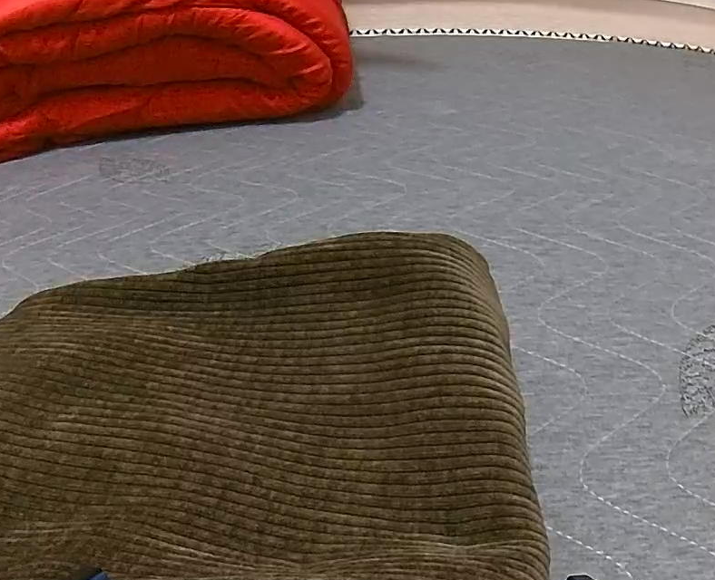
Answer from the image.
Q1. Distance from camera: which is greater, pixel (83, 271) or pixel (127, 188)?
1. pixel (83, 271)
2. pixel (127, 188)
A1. 2.

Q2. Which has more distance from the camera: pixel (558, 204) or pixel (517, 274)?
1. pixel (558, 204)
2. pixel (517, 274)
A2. 1.

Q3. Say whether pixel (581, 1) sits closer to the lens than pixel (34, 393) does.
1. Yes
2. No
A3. 2.

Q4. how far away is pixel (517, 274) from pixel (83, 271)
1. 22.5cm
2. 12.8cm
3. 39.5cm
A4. 3.

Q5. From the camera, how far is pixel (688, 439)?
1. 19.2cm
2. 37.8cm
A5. 2.

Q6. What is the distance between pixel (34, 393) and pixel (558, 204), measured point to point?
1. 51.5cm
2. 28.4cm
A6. 1.

